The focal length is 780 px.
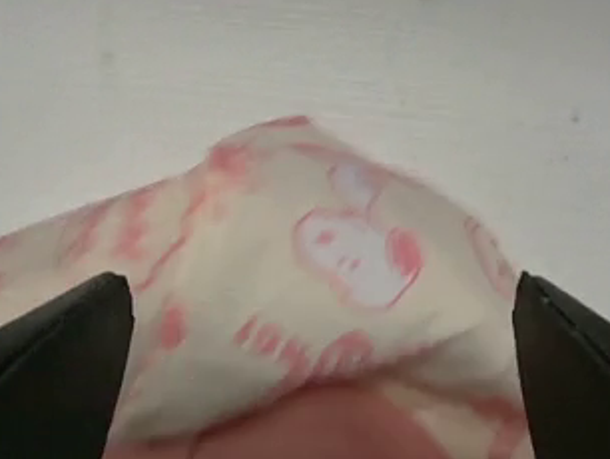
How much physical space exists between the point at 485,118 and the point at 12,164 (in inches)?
7.35

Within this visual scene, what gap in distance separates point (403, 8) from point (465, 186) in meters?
0.080

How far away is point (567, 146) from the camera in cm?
30.9

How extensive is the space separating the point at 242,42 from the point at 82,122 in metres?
0.071

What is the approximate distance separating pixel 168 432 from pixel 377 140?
139 mm

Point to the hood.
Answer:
(333,248)

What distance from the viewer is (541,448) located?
5.00 inches

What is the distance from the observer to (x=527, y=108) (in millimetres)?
312

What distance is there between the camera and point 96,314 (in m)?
0.132

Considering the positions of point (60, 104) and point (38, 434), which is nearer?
point (38, 434)

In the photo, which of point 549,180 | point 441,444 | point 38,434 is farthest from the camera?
point 549,180

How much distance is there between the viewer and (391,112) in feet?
1.024

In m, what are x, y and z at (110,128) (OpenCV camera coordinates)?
(-0.076, -0.040, 0.310)

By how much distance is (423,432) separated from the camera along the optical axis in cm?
25.9

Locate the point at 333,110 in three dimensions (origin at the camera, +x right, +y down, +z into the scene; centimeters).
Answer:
(1.2, -4.8, 31.2)

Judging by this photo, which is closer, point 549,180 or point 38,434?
point 38,434

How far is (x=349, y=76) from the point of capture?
0.315m

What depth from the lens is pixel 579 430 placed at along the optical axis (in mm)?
106
